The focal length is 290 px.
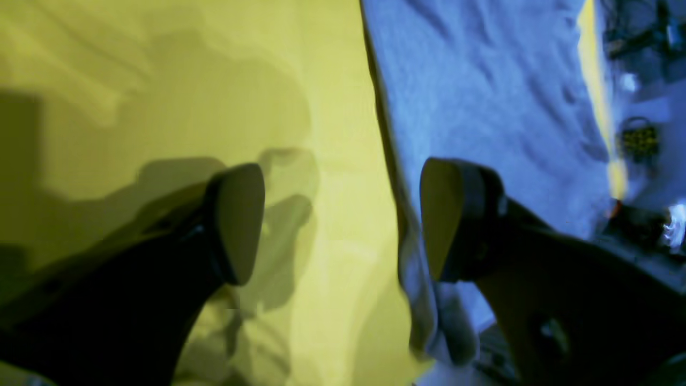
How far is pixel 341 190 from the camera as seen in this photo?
18.1 cm

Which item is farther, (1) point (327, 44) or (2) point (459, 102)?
(2) point (459, 102)

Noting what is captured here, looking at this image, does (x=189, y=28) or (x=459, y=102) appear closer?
(x=189, y=28)

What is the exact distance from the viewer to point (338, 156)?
18.0cm

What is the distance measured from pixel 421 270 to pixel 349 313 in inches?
2.43

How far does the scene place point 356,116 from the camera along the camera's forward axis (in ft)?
0.622

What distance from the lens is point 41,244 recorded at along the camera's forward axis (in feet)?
0.341

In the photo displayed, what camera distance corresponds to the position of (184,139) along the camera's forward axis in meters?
0.131

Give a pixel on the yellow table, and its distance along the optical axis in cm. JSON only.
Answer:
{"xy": [161, 80], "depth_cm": 12.6}

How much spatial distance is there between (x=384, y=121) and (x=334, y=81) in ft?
0.149

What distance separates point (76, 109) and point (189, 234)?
88mm

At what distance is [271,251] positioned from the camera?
154 millimetres

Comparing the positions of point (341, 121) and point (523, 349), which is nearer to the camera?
point (523, 349)

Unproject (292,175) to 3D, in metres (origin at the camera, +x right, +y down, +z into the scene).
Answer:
(-0.031, -0.012, 0.162)

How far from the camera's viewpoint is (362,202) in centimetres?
19.1

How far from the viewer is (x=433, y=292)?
212mm

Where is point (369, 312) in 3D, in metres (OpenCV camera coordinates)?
(0.014, 0.077, 0.192)

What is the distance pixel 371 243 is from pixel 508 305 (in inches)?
4.88
